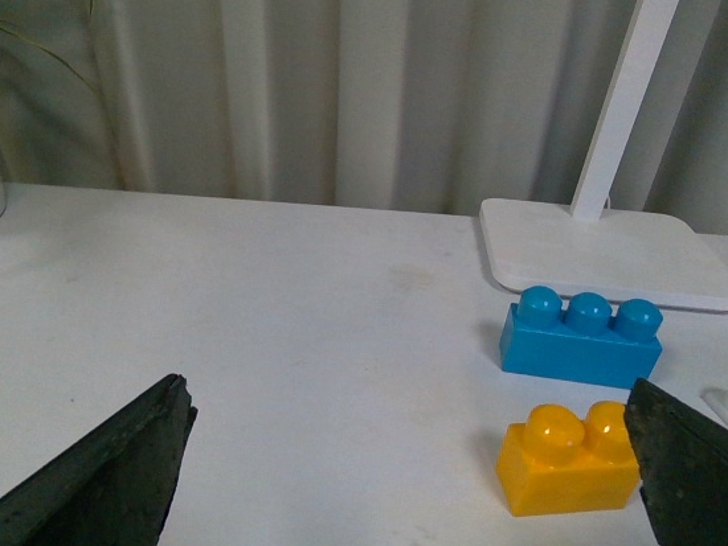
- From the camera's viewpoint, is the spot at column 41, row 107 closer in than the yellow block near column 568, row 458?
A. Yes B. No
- B
